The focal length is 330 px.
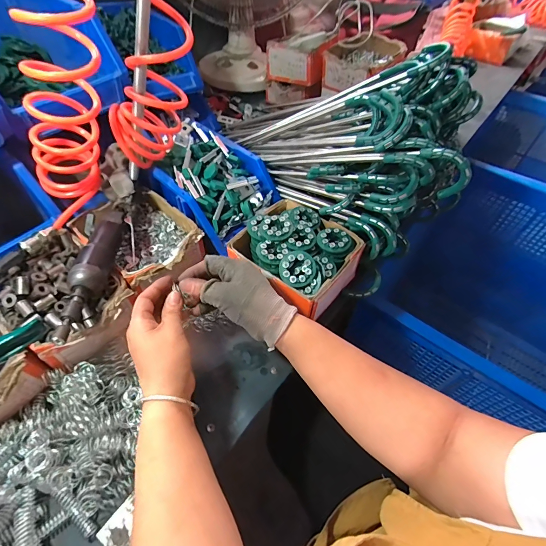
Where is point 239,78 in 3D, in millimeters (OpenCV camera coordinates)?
(-88, -513, 868)

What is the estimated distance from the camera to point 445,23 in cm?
105.2

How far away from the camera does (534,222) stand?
32.69 inches

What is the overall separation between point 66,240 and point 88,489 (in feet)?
1.032

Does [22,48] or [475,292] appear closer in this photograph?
[22,48]

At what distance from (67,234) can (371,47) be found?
813mm

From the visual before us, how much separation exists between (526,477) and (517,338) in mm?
1045

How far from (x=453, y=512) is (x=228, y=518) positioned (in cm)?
20.6

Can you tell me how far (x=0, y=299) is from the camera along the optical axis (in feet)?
1.279

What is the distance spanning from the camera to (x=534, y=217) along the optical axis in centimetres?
82.4

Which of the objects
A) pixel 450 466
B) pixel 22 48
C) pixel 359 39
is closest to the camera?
pixel 450 466

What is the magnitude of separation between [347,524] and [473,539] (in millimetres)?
204

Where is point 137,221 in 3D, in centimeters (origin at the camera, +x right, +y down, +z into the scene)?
(-21.7, -8.3, 52.9)

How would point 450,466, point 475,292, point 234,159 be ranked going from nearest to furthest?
point 450,466 → point 234,159 → point 475,292

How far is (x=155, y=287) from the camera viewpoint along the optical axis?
383 mm

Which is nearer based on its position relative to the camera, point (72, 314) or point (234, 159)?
point (72, 314)

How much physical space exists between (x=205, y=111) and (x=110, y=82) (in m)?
0.244

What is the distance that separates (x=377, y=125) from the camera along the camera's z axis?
17.02 inches

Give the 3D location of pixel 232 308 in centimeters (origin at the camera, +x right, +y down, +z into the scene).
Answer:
(-4.4, 4.0, 36.3)

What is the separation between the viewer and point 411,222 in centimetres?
70.1

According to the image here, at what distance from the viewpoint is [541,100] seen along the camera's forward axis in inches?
43.82

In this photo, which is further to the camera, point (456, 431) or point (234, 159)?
point (234, 159)

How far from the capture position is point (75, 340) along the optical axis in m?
0.384
